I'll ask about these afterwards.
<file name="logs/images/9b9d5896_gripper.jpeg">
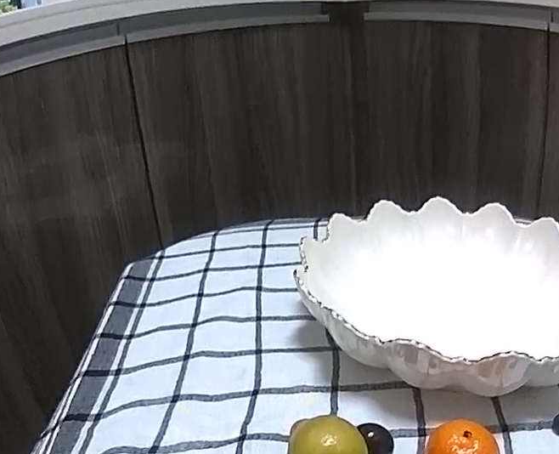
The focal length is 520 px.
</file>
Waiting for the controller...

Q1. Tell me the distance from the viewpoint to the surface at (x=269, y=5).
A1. ~81.0 cm

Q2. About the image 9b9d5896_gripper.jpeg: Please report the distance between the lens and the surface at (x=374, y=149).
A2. ~99.0 cm

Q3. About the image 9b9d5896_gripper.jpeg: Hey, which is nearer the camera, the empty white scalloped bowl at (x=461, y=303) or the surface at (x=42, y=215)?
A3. The empty white scalloped bowl at (x=461, y=303)

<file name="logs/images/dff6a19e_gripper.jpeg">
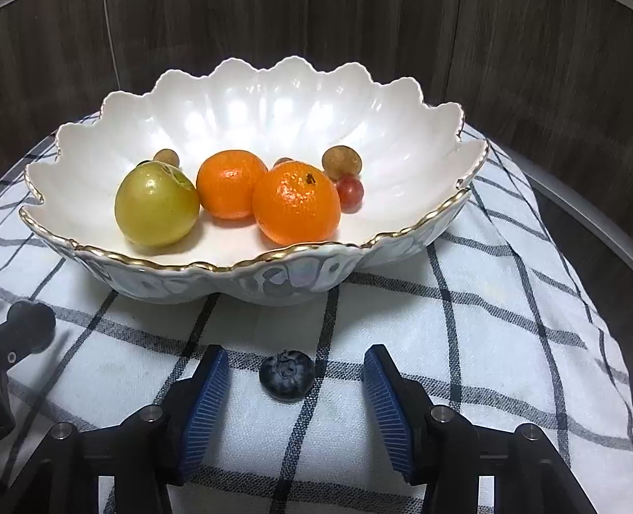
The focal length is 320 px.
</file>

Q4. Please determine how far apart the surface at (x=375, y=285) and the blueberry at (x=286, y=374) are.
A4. ~7.0 cm

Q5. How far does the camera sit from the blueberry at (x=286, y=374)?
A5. ~11.7 cm

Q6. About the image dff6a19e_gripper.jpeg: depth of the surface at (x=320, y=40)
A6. ~61.5 cm

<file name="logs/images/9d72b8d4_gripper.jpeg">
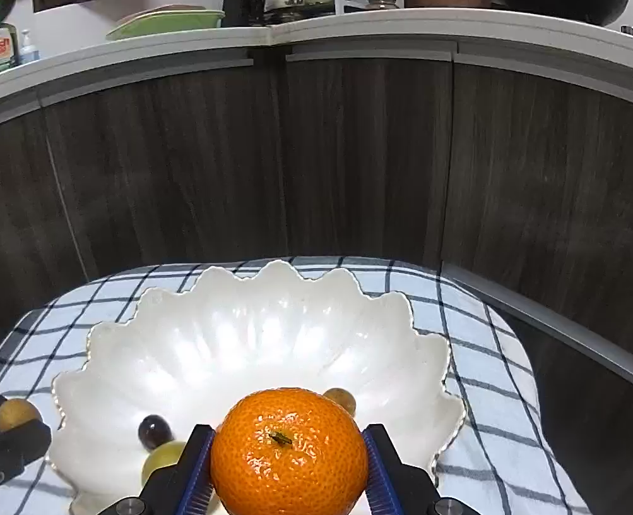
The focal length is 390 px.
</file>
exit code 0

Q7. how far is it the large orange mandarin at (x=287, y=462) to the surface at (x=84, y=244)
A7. ~61.5 cm

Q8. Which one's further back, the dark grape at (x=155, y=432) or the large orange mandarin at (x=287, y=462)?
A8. The dark grape

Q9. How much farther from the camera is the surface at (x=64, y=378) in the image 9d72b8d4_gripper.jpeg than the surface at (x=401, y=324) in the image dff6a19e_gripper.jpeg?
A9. 8.6 cm

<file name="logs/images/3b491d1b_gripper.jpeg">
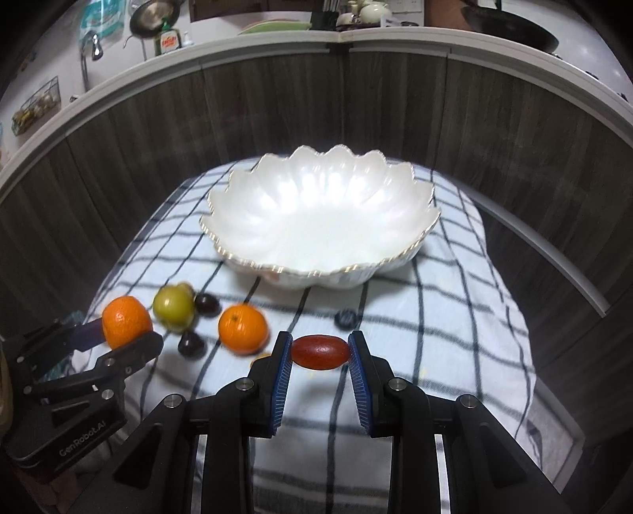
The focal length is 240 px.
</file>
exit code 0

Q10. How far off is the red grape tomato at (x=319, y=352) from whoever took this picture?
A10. ~11.2 cm

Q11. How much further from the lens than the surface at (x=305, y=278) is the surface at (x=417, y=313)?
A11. ~3.2 cm

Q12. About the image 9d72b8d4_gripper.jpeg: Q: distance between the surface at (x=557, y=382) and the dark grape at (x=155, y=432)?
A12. ~54.4 cm

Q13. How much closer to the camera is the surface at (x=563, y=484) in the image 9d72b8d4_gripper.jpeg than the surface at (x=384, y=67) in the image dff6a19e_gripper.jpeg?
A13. 33.4 cm

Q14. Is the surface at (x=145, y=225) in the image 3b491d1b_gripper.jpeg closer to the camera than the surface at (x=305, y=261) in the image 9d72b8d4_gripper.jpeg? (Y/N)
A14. Y

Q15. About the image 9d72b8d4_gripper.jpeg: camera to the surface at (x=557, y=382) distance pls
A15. ~48.4 cm

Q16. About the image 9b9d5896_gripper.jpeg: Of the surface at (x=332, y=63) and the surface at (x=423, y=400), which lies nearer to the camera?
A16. The surface at (x=423, y=400)

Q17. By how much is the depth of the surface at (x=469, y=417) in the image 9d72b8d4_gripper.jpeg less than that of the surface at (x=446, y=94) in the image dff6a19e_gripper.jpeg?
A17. 20.0 cm

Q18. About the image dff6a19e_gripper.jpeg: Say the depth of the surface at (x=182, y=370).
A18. ~12.6 cm

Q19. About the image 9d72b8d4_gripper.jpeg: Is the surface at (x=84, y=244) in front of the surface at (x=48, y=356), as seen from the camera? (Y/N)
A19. N

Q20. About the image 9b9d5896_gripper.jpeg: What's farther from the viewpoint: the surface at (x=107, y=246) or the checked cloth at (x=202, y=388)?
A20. The surface at (x=107, y=246)

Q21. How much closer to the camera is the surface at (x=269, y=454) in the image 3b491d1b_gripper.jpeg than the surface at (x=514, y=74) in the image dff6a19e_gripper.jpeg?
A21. 20.8 cm

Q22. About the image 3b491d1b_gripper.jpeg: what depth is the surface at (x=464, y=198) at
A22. ~37.1 cm

